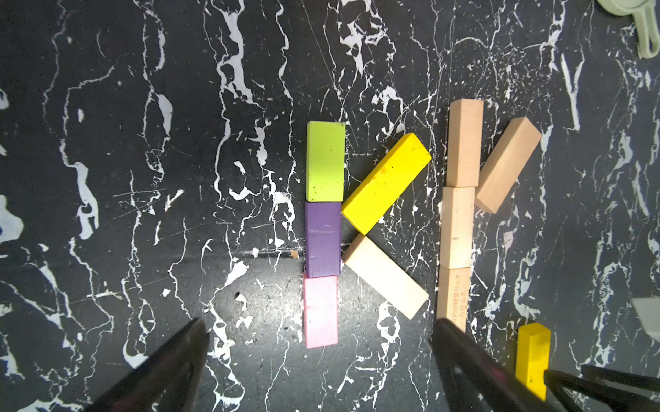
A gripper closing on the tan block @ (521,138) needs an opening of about 1.3 inches.
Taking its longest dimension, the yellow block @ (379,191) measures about 3.6 inches.
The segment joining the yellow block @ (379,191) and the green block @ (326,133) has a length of 2.5 inches.
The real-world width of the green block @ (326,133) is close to 1.2 inches.
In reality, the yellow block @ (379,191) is 1.3 inches wide.
